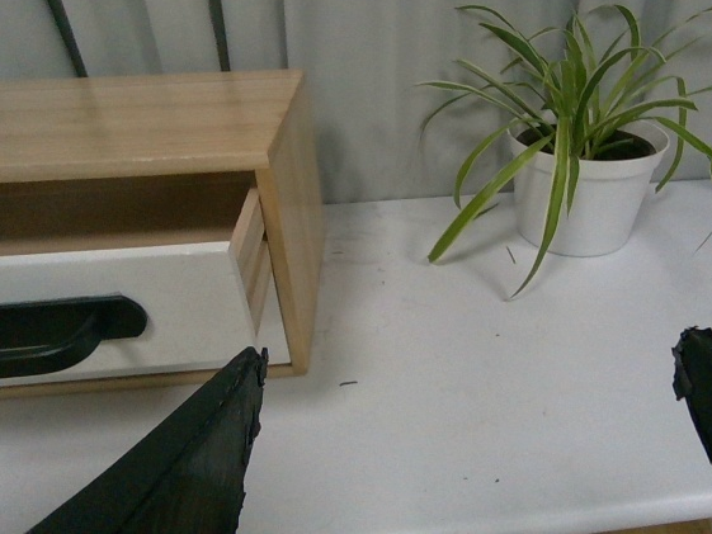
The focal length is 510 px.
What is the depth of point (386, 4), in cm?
58.8
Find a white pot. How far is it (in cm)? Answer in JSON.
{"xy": [597, 228], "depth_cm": 57.5}
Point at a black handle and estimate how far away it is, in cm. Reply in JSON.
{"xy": [46, 336], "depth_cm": 25.0}
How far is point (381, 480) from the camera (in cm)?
36.2
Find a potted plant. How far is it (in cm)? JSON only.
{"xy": [581, 122], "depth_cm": 55.8}
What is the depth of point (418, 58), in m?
0.626
